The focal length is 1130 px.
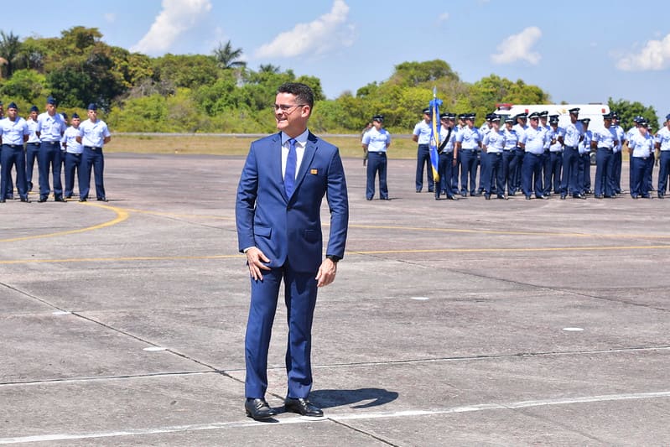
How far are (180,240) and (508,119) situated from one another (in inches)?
562

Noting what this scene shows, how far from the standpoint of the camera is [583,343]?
934 centimetres

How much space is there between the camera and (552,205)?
25.7m

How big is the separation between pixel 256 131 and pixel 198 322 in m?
68.0

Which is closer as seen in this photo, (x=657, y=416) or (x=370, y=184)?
(x=657, y=416)

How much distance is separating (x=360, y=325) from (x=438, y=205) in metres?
15.2

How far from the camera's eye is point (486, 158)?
2853 centimetres

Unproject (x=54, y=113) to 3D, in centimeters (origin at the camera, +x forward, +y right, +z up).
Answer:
(2420, -598, 235)

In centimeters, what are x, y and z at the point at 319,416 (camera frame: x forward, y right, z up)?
(682, -10, -116)

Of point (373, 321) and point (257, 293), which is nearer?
point (257, 293)

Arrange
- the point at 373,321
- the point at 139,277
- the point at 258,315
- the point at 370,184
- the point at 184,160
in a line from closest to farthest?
1. the point at 258,315
2. the point at 373,321
3. the point at 139,277
4. the point at 370,184
5. the point at 184,160

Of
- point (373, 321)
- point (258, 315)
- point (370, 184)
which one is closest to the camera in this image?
point (258, 315)

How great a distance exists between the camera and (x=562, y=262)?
579 inches

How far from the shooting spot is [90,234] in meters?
17.3

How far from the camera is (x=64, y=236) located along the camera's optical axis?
17016mm

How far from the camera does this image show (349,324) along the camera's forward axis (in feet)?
32.8

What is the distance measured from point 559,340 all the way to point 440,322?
3.83 feet

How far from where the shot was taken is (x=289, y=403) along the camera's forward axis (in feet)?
22.8

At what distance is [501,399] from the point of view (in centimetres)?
732

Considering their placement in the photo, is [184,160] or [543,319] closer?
[543,319]

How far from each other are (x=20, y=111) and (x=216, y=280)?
6289 centimetres

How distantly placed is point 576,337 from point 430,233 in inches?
339

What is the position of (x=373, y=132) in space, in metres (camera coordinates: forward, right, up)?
(26.45, 0.90, 2.13)
